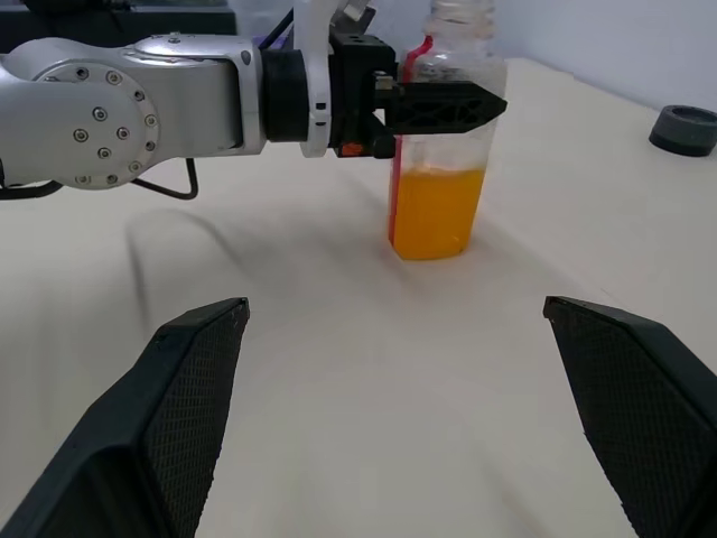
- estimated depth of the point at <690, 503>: 6.1 centimeters.
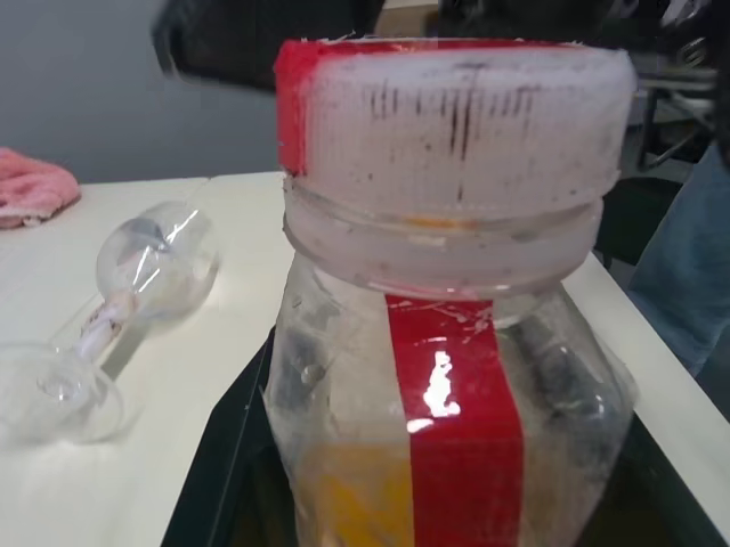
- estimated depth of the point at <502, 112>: 6.3 centimeters.
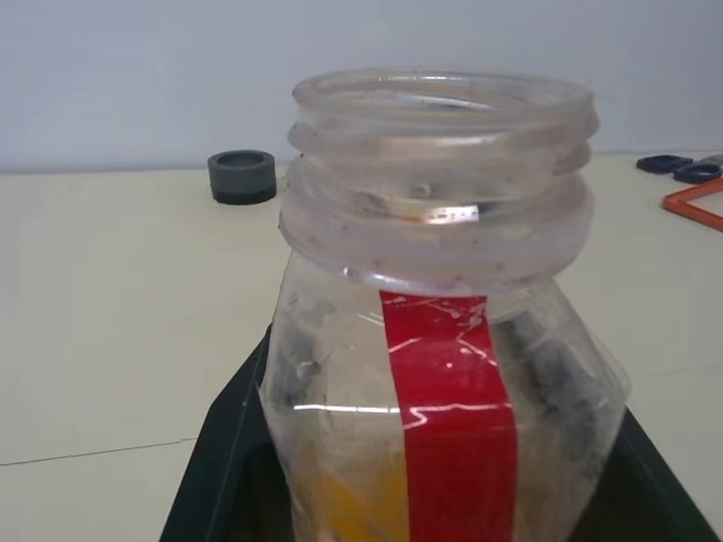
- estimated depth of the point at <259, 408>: 6.8 centimeters.
